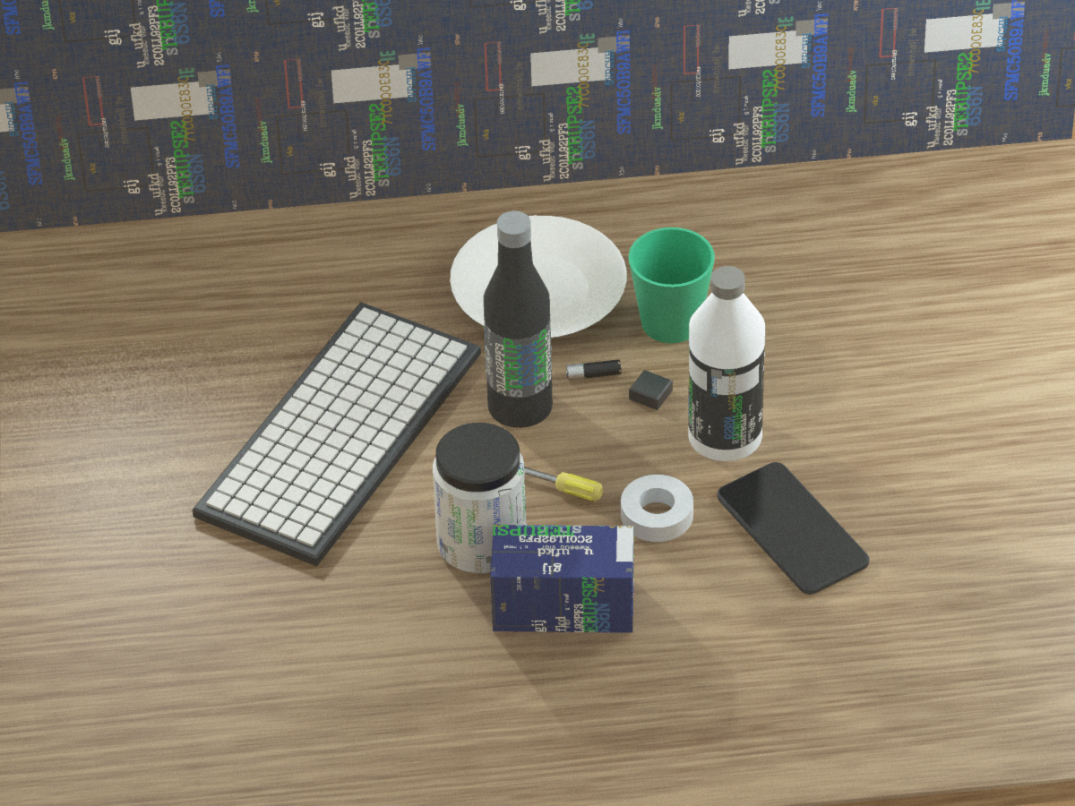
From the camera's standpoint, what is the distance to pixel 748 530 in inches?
143.96

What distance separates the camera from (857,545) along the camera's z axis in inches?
143.20

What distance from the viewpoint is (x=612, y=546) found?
3.556 m

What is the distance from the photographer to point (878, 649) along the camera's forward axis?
3563mm

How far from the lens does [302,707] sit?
11.584 ft

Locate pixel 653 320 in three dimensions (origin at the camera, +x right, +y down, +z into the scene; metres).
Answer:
(0.108, -0.077, 3.811)

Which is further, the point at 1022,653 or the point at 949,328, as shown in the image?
the point at 949,328

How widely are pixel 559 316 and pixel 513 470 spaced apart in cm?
32.6

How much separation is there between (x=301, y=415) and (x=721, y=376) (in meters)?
0.397

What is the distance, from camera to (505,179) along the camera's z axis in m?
4.195

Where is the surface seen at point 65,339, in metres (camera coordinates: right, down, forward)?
(-0.444, -0.060, 3.852)

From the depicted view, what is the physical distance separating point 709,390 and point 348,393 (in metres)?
0.345

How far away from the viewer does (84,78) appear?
159.01 inches

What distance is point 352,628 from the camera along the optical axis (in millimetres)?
3593

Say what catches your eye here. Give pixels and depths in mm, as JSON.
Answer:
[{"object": "phone", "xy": [793, 527], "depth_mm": 3654}]

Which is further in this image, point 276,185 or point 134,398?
point 276,185

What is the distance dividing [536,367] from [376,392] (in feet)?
0.529

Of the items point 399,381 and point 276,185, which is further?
point 276,185
